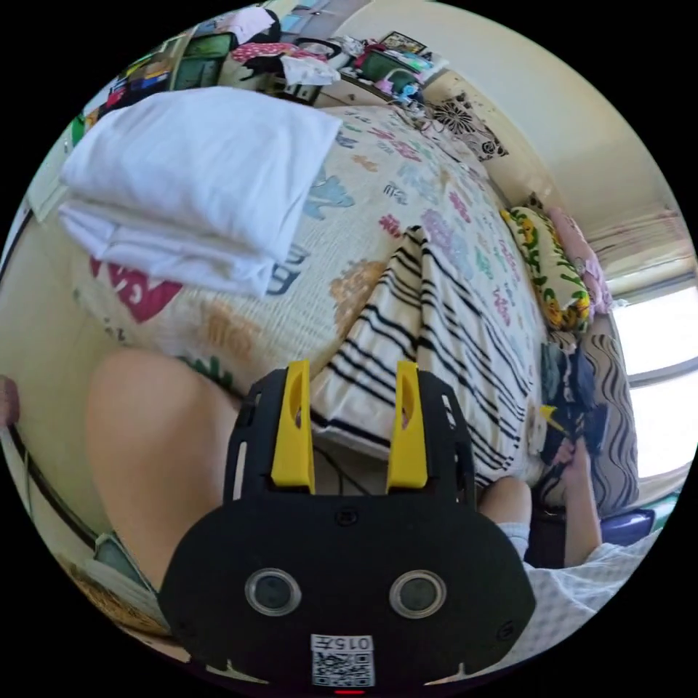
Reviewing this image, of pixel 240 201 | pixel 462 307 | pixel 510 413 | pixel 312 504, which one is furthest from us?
pixel 510 413

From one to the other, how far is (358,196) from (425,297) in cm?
20.5

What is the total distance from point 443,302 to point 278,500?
1.051 feet

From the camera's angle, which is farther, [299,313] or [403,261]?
[403,261]

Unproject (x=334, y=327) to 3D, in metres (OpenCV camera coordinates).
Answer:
(-0.018, -0.031, 0.212)

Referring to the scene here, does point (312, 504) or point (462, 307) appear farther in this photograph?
point (462, 307)

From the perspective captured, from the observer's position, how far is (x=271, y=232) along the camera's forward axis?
0.13m

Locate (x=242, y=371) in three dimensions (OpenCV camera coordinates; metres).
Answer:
(-0.112, 0.014, 0.192)

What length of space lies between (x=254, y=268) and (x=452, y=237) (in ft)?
1.51

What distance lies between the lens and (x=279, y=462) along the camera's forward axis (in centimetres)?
6.5

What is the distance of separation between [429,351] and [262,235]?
0.23m

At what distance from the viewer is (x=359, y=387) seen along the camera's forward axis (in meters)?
0.22

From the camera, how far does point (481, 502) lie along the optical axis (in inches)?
15.12

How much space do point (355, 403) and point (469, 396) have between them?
0.20 metres

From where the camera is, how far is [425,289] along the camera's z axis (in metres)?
0.28

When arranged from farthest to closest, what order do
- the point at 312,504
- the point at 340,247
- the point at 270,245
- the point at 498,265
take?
the point at 498,265 > the point at 340,247 > the point at 270,245 > the point at 312,504

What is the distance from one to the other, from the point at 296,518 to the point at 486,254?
724mm

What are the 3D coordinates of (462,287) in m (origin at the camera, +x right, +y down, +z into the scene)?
(0.202, -0.127, 0.331)

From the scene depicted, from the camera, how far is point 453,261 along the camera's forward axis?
37.6 cm

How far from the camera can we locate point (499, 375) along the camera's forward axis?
1.276 ft

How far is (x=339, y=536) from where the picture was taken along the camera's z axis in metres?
0.04

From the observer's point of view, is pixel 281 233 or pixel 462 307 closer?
pixel 281 233

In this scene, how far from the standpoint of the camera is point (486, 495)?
39.1 cm
